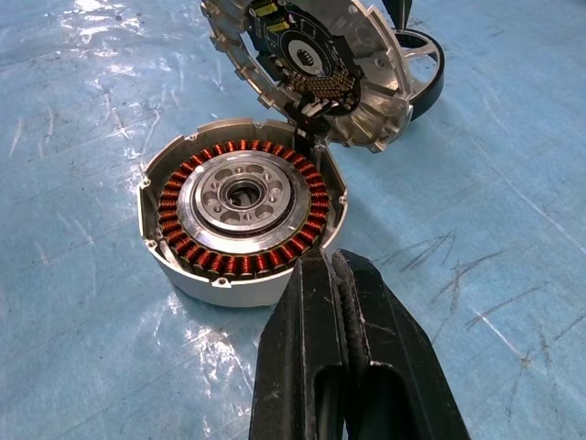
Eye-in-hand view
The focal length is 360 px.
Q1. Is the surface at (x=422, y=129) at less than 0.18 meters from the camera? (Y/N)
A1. N.

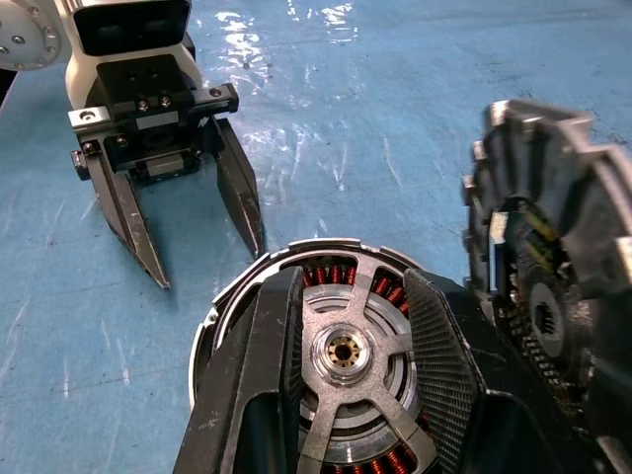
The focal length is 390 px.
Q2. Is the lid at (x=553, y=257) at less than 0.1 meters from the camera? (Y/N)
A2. Y.

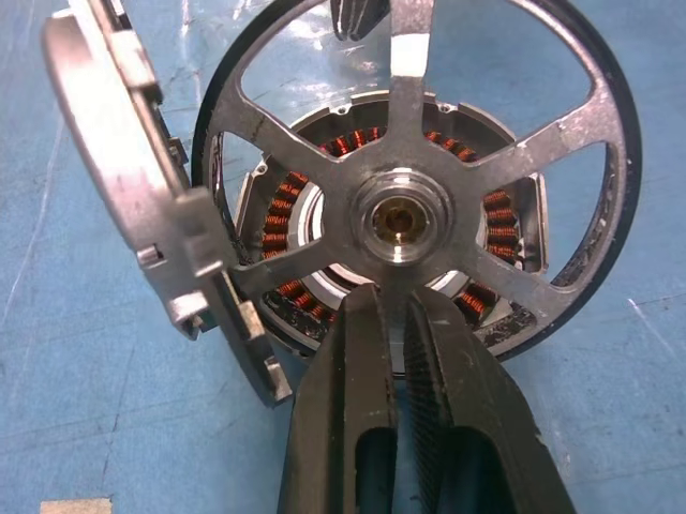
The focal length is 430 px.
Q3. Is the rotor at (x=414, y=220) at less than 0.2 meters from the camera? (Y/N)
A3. Y.

